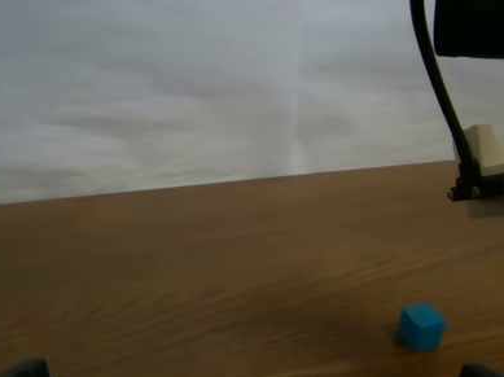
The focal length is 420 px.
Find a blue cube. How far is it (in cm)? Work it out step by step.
Position in the image: (421, 325)
Opposite edges: (413, 352), (428, 303)
Span in pixels = √((428 - 413)² + (352 - 303)²) = 51 px
Real span ≈ 4.3 cm
Distance from the camera = focal length × real span / span in pixels = 420 × 4.3 / 51 = 35.4 cm
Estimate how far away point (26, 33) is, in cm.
50.1
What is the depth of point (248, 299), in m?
0.41
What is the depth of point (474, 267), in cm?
45.9
